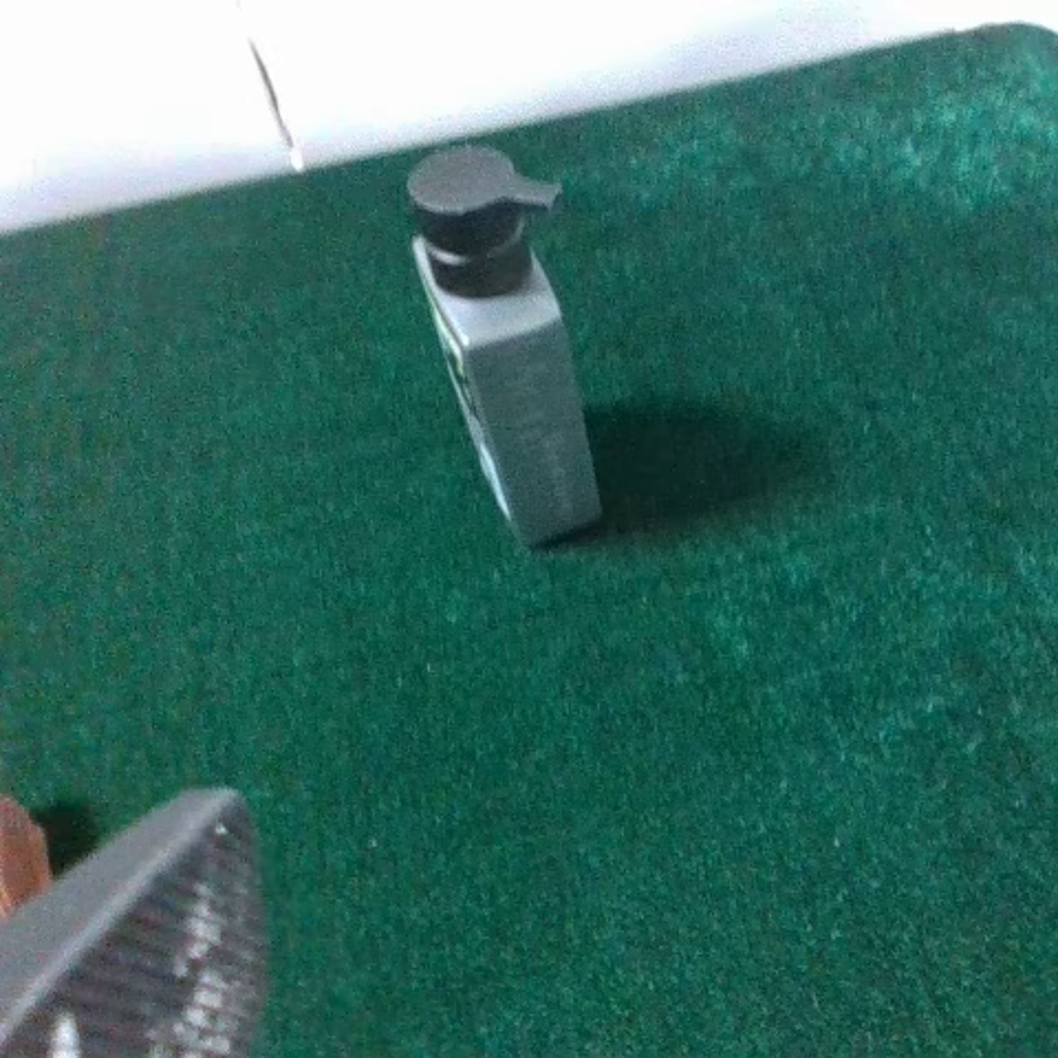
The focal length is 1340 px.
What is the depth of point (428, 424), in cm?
53.5
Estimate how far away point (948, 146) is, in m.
0.63
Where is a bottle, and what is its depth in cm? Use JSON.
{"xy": [497, 318], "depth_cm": 42.1}
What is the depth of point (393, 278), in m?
0.59
